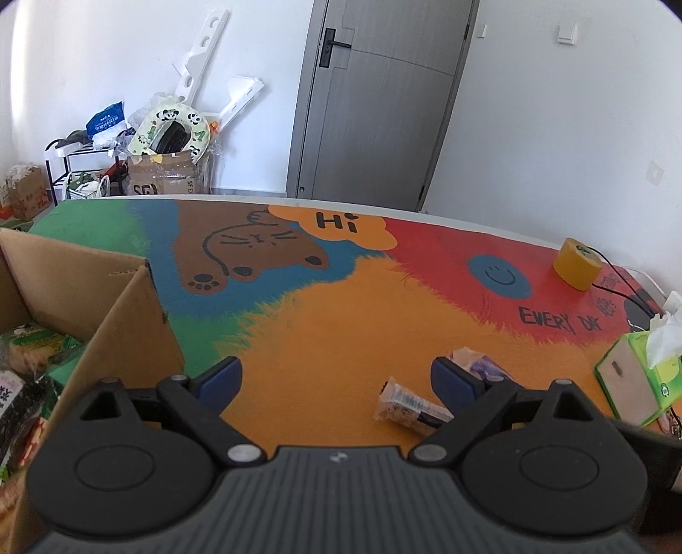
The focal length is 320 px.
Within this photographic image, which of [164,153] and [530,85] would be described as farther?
[164,153]

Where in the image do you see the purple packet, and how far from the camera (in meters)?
(478,362), 0.219 meters

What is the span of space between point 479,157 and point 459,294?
1.297 m

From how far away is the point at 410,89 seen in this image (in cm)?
149.4

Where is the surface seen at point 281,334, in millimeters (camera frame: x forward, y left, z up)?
(244, 43, -38)

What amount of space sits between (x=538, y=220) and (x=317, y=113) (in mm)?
1243

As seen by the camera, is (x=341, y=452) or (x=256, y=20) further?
(x=256, y=20)

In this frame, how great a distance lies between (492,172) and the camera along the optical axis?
1.224m

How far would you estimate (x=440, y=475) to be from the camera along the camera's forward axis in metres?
0.051

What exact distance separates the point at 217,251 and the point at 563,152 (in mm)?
1084

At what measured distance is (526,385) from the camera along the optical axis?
238 millimetres

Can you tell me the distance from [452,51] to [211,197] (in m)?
1.720

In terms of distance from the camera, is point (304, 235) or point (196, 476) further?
point (304, 235)

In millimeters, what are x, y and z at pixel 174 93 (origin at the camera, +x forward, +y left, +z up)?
(1328, 887, 1049)

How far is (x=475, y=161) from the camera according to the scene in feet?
4.466

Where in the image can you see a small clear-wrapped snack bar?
(409,409)

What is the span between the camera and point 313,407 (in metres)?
0.201

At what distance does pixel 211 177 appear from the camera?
67.68 inches

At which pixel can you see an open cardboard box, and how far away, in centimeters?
(128, 307), 11.3 centimeters

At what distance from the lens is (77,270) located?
0.131 metres
